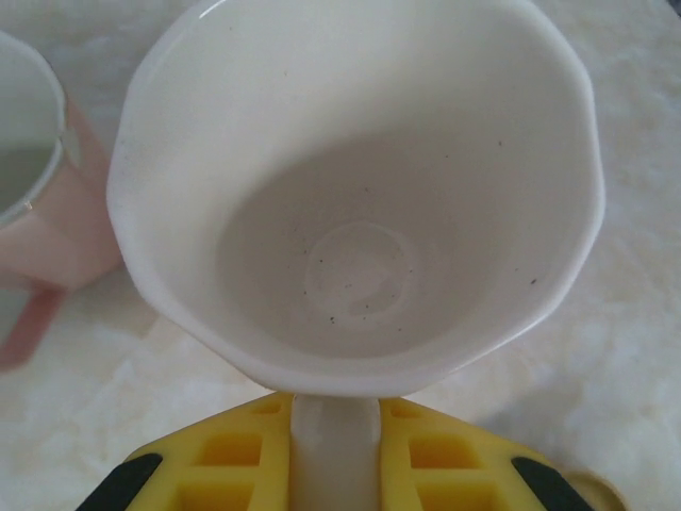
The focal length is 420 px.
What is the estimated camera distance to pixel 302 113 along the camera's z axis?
0.366 feet

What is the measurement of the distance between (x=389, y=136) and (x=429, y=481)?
3.60 inches

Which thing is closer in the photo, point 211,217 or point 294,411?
point 294,411

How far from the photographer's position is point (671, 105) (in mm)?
335

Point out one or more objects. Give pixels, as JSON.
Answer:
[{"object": "white ceramic mug", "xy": [362, 214]}]

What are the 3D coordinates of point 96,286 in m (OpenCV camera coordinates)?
(-0.132, 0.016, 0.231)

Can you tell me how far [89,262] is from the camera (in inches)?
7.74

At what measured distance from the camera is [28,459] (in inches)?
8.08

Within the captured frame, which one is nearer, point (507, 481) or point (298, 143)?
point (507, 481)

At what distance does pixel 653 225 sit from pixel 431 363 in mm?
328

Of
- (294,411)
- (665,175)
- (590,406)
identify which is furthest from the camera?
(665,175)

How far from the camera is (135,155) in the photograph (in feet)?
0.247

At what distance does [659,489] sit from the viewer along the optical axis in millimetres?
250

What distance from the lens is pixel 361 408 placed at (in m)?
0.075

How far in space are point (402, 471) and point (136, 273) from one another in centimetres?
4.9

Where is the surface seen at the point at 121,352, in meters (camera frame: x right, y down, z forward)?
(-0.114, 0.051, 0.225)

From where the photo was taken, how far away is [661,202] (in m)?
0.308

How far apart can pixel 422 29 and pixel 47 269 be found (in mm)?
166
